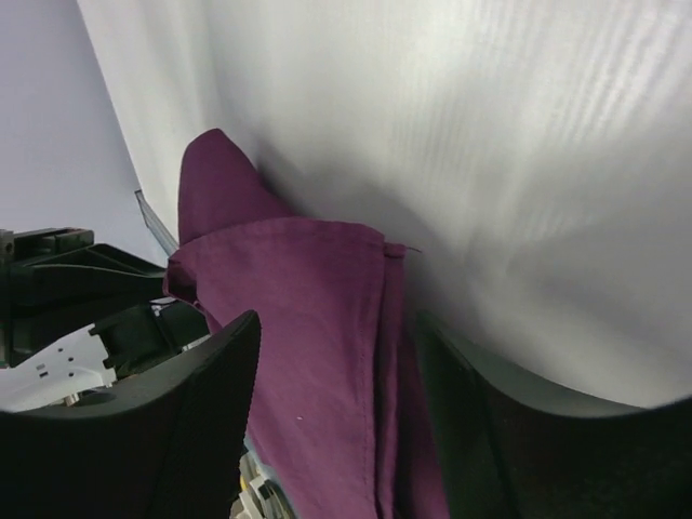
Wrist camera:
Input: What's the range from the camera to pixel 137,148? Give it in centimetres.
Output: I'd estimate 60.9 cm.
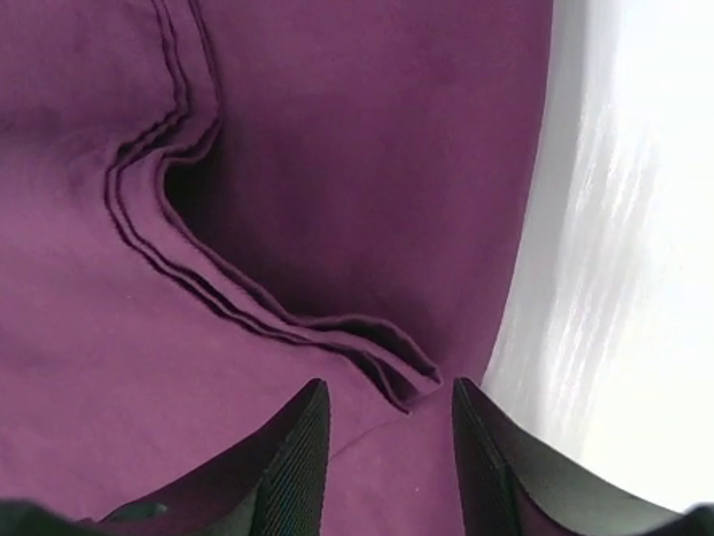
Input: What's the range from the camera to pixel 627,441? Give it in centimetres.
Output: I'd estimate 21.2 cm.
